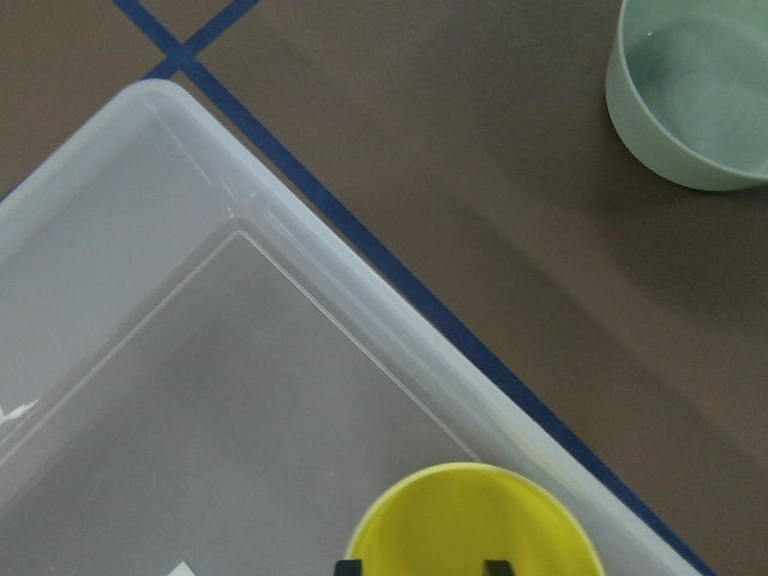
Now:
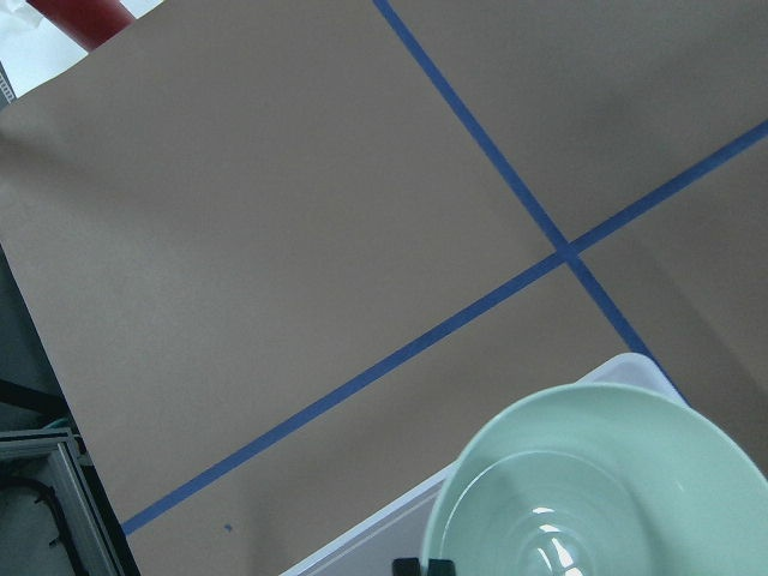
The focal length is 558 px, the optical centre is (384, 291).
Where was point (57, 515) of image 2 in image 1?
out of view
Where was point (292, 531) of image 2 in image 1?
out of view
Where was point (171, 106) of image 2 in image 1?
out of view
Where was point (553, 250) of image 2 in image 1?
[166, 52]
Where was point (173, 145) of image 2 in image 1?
out of view
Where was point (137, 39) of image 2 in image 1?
out of view
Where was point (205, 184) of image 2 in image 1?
out of view
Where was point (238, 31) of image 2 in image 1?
out of view
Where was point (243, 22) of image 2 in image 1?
out of view
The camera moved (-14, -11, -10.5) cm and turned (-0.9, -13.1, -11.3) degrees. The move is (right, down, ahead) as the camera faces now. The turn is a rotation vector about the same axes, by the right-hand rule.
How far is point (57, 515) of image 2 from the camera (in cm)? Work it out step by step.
Same point in image 1: out of view, so can't triangulate
Depth by eye ≈ 120.2 cm
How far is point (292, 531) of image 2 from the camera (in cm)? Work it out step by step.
Same point in image 1: out of view, so can't triangulate
Depth by eye ≈ 40.3 cm
